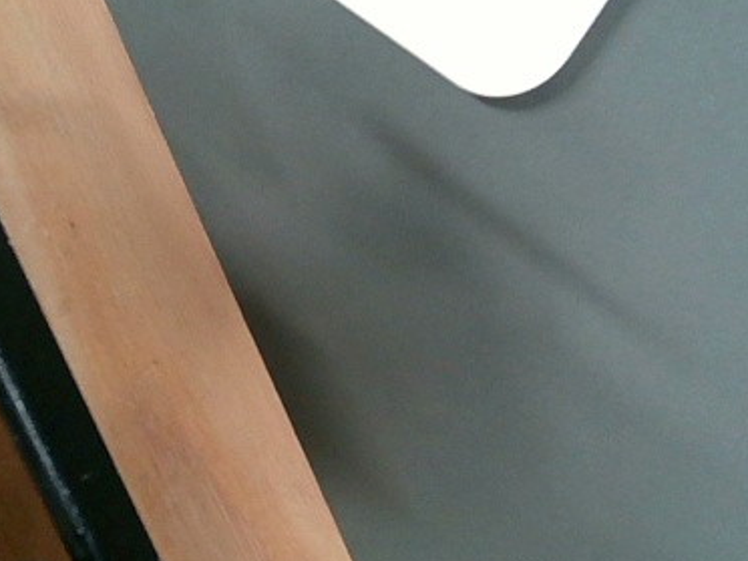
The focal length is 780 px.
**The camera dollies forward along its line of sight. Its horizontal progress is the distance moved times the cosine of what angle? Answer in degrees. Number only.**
61

